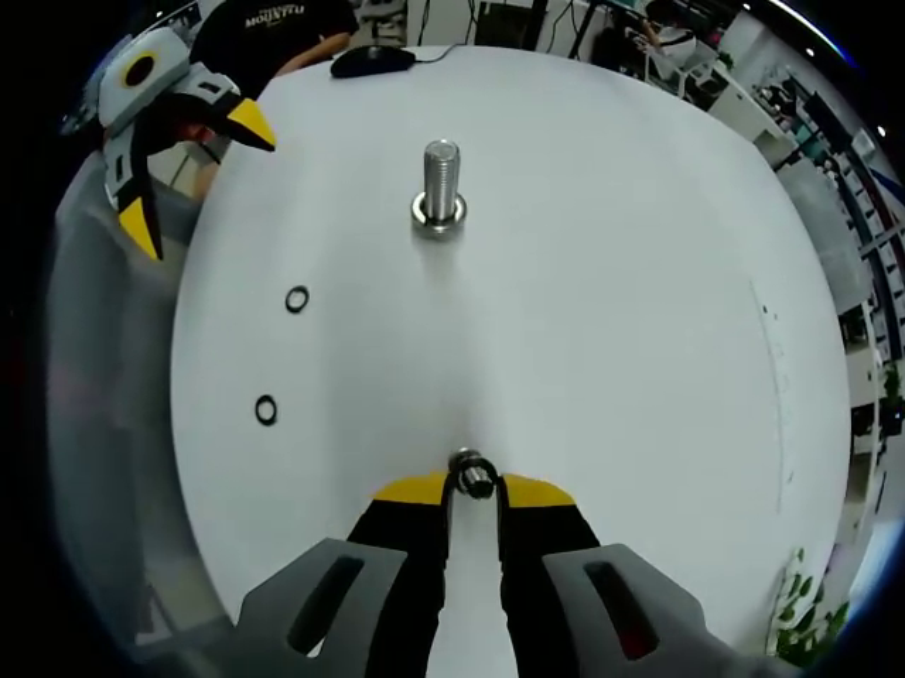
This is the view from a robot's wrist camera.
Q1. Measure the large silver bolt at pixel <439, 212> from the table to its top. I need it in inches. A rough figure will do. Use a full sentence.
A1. In this pose, the height of the large silver bolt at pixel <439, 212> is 3 in.

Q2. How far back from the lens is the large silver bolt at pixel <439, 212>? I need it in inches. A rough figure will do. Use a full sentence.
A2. The distance from the camera to the large silver bolt at pixel <439, 212> is 7 in.

